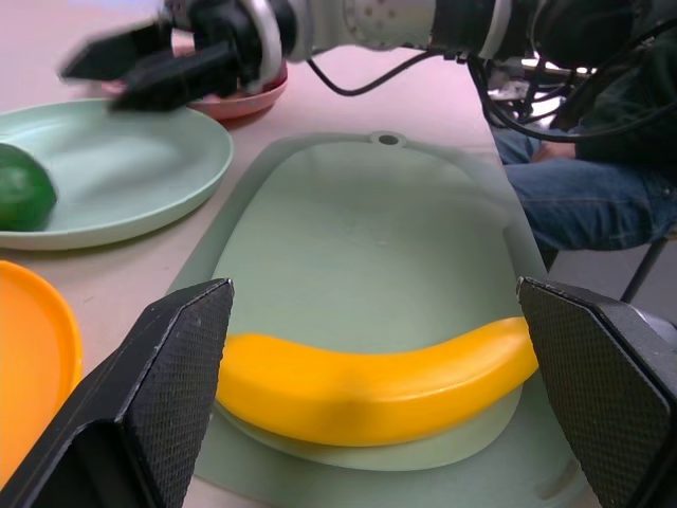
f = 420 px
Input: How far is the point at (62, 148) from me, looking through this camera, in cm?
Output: roughly 32.1 cm
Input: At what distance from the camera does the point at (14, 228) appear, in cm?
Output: roughly 22.8 cm
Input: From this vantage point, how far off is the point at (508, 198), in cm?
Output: roughly 31.0 cm
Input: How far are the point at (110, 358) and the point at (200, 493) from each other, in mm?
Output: roughly 107 mm
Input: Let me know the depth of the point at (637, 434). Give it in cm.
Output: roughly 6.1 cm
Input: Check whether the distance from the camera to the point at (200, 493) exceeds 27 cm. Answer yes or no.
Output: no
